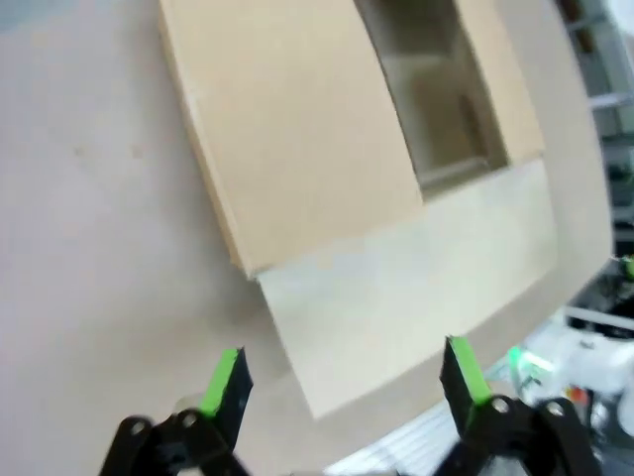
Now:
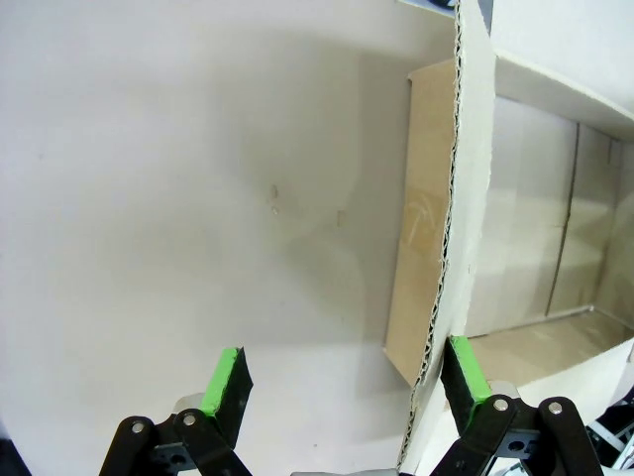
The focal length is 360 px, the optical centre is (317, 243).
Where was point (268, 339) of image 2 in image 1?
[117, 279]
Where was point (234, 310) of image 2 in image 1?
[80, 261]
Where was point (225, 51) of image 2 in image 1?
[24, 75]
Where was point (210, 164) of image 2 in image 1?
[31, 152]
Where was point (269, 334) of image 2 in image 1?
[116, 274]
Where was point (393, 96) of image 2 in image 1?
[147, 47]
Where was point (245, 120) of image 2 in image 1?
[45, 113]
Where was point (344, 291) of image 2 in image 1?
[162, 211]
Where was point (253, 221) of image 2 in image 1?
[69, 181]
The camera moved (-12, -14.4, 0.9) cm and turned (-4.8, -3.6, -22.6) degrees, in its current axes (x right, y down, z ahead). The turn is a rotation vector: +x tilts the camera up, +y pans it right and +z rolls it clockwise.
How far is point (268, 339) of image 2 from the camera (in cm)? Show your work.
In image 1: (117, 279)
Lens distortion: too large to triangulate
Depth ≈ 30.0 cm
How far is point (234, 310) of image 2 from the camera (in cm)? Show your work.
In image 1: (80, 261)
Lens distortion: too large to triangulate
Depth ≈ 28.6 cm
